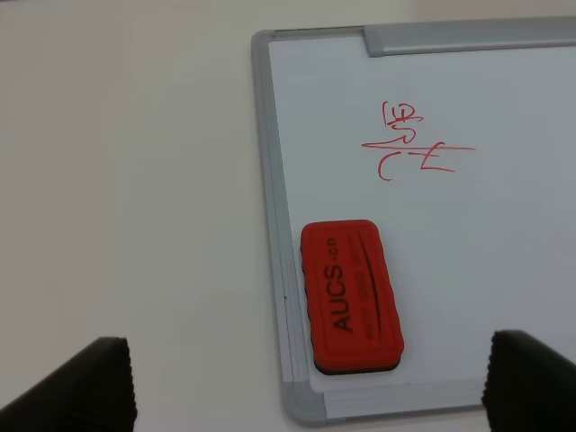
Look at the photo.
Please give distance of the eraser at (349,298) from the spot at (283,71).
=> 27.3 cm.
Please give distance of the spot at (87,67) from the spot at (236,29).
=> 15.9 cm.
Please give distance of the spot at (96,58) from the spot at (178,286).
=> 28.7 cm.
